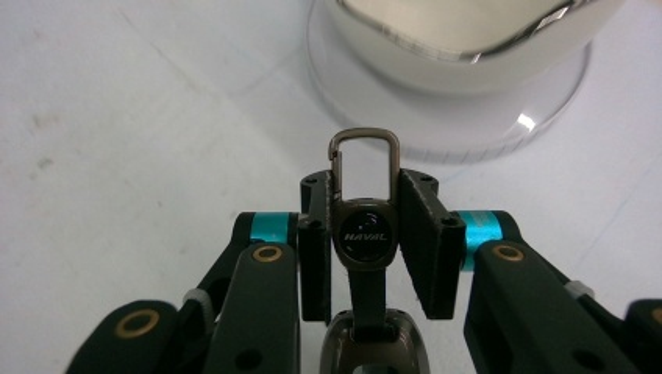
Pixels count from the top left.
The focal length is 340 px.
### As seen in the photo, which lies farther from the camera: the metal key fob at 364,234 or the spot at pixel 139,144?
spot at pixel 139,144

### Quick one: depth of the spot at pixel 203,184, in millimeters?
196

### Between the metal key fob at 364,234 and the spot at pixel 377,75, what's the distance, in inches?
5.1

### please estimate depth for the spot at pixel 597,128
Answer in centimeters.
19.1

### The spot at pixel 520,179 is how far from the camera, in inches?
7.2

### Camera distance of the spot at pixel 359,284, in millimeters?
92

